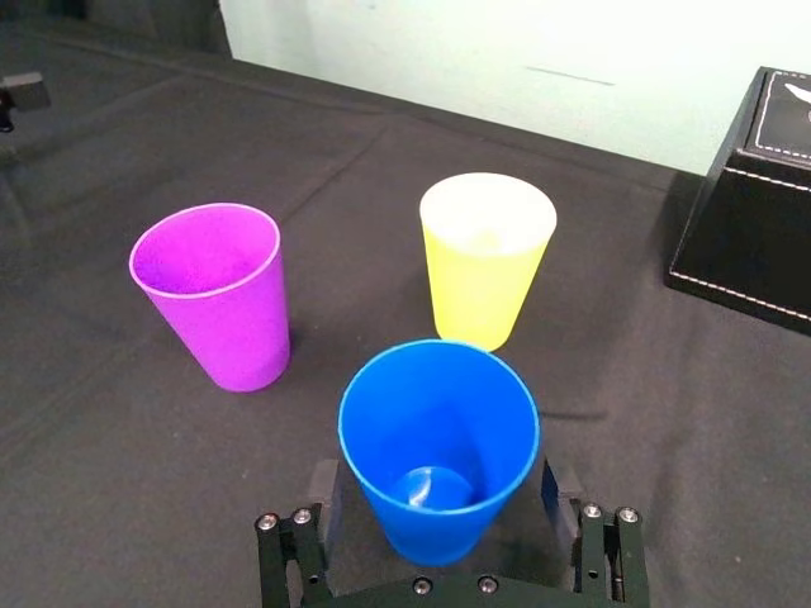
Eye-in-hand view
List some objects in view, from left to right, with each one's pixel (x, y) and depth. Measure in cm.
- purple plastic cup: [214, 272]; 26.0 cm
- blue plastic cup: [436, 435]; 21.6 cm
- yellow plastic cup: [487, 236]; 27.4 cm
- black leather box: [744, 245]; 27.5 cm

